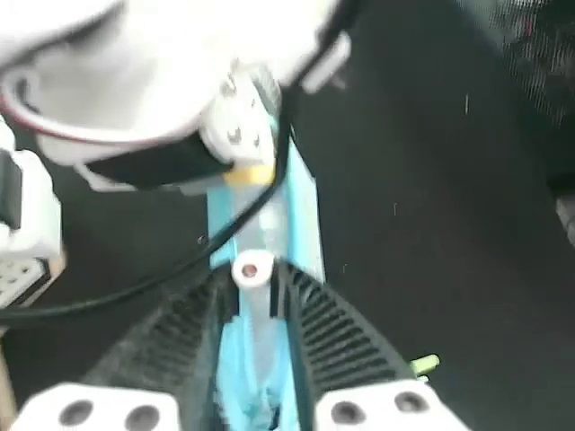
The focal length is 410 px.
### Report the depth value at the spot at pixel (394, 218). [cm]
39.9 centimetres.

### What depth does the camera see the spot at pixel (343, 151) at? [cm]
40.1 centimetres.

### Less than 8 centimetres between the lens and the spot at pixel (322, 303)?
No.

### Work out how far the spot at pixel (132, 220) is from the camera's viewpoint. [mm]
322 millimetres.

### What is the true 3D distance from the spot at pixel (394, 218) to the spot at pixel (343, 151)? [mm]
83 millimetres.

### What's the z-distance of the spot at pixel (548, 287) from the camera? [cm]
43.6 centimetres.

